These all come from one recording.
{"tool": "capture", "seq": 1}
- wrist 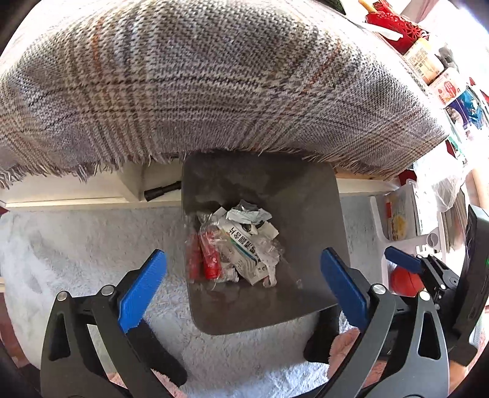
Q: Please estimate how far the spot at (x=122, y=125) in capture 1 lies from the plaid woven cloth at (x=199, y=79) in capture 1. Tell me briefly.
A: About 6.4 centimetres.
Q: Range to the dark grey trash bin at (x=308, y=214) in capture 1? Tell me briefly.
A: Roughly 20.7 centimetres.
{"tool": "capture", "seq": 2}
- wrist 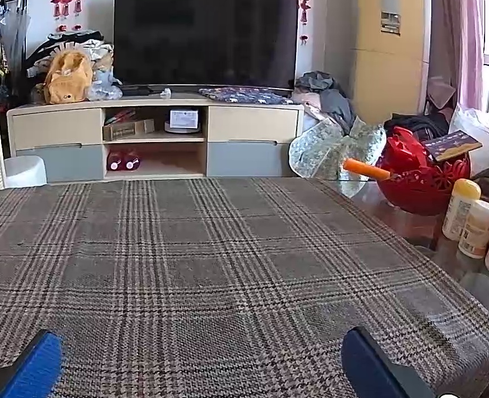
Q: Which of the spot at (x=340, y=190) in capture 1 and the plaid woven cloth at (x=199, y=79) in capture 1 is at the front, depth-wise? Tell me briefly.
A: The plaid woven cloth at (x=199, y=79) in capture 1 is nearer.
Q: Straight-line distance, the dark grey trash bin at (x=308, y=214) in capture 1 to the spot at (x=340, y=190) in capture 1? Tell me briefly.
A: About 32.3 centimetres, straight-line.
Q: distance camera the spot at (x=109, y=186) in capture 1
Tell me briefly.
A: Around 25.7 centimetres.
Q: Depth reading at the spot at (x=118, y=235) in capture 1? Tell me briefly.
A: Its depth is about 34.0 centimetres.
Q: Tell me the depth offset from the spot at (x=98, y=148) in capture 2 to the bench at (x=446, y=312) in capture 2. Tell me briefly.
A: Around -121.3 centimetres, I think.
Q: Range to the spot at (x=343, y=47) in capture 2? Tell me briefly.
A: Approximately 215.5 centimetres.
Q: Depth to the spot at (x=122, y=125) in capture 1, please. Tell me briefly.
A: Depth: 10.4 centimetres.
